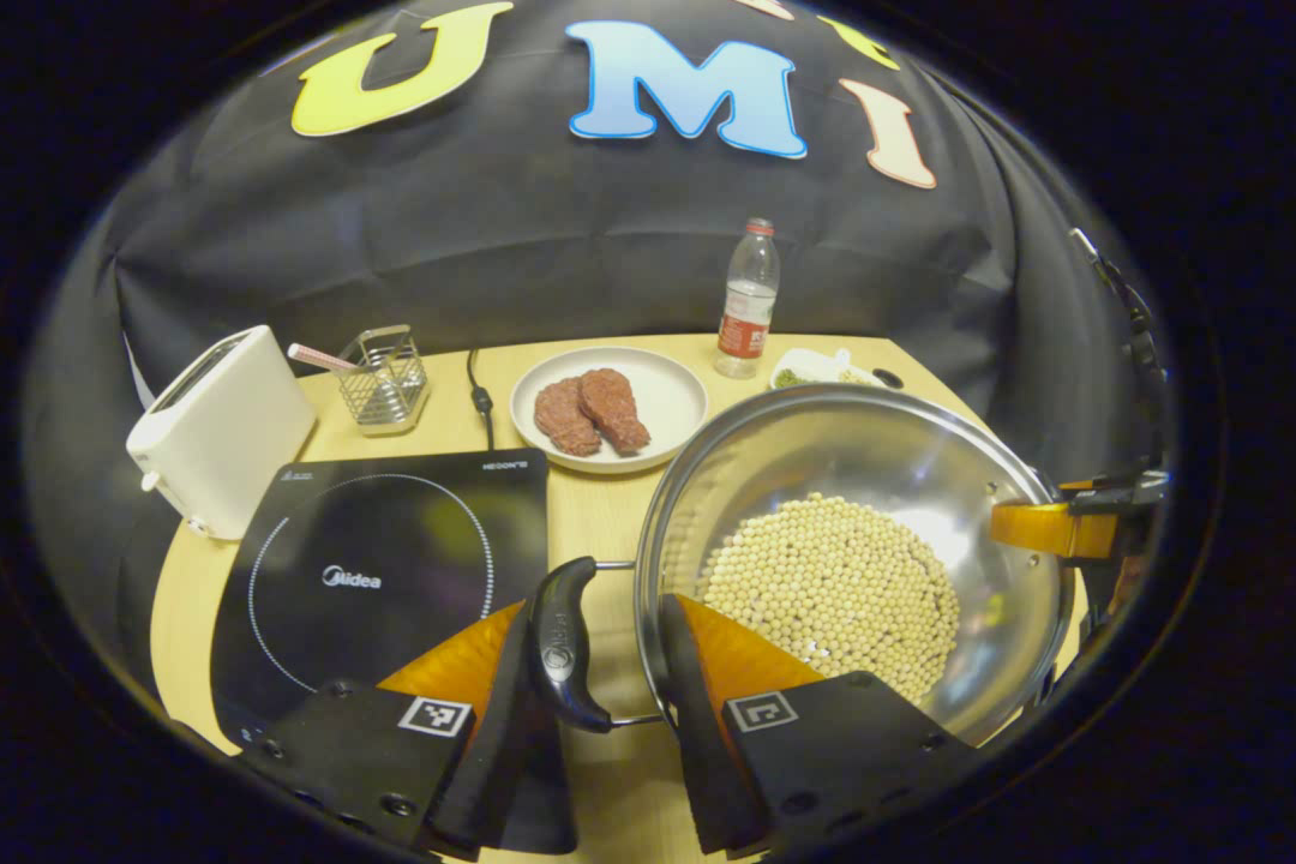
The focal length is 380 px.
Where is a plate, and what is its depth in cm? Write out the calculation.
Location: (665, 385)
Endpoints: (510, 409), (707, 409)
Apparent span = 707 − 510 = 197 px
True span ≈ 22.0 cm
Depth = focal length × true span ÷ apparent span = 380 × 22.0 ÷ 197 = 42.4 cm
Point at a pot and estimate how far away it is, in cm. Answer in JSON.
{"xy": [857, 442], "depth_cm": 22.8}
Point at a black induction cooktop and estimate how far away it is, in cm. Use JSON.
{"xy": [393, 547], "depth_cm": 24.1}
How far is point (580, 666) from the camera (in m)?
0.104
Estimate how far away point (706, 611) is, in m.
0.127
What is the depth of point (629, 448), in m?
0.379
